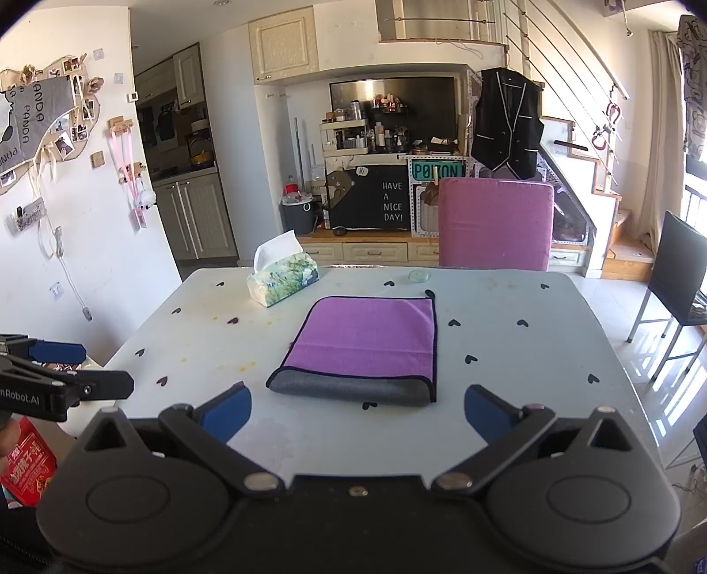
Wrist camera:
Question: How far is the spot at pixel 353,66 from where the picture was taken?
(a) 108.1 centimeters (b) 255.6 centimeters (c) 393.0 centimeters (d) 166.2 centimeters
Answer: d

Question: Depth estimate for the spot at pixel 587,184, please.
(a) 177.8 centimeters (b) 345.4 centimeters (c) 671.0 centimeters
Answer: a

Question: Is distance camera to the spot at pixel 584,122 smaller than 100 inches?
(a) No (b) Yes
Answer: b

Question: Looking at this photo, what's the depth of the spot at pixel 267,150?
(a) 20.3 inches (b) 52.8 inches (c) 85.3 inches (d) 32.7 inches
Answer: c

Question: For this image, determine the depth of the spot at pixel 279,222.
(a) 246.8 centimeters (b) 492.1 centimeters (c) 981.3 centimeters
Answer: a

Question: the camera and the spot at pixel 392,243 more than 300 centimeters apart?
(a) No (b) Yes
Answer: a

